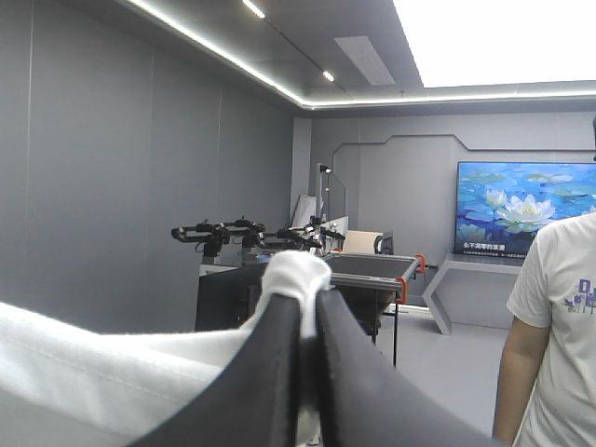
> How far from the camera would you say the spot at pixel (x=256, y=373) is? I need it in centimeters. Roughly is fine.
Maybe 8 centimeters.
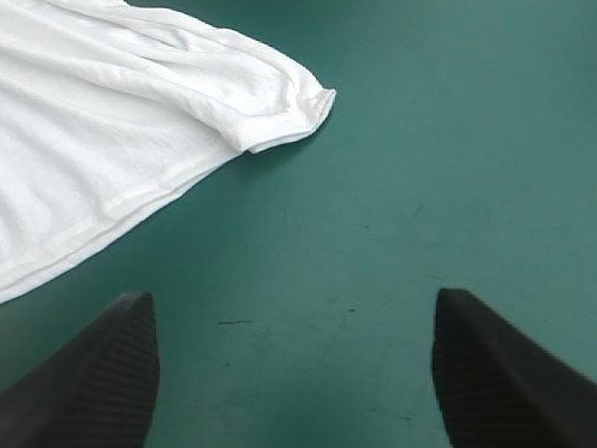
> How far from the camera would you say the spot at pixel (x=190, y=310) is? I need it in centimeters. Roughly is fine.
Maybe 38 centimeters.
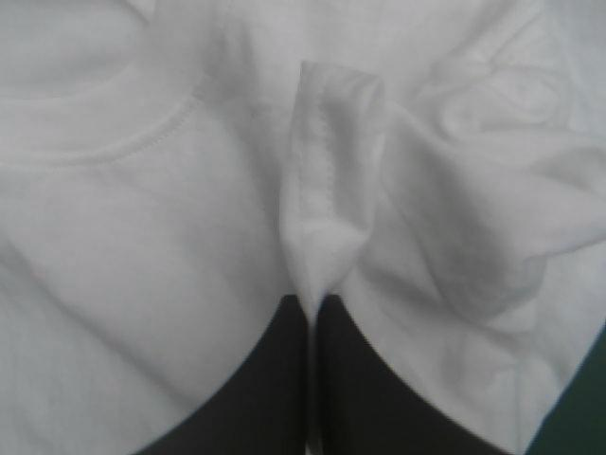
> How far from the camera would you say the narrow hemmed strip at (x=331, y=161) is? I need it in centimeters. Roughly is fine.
Maybe 14 centimeters.
